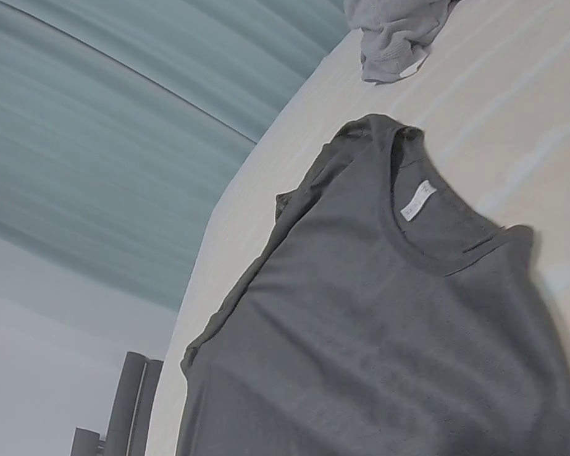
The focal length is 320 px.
I want to know how far the spot at pixel (x=234, y=434) is from the camera. (Unit: inches)
About 12.6 inches
Check: the spot at pixel (x=333, y=217) nearer than 8 inches to camera? Reply YES or NO.
NO
depth from camera for the spot at pixel (x=171, y=112)
(Unit: inches)
About 68.6 inches
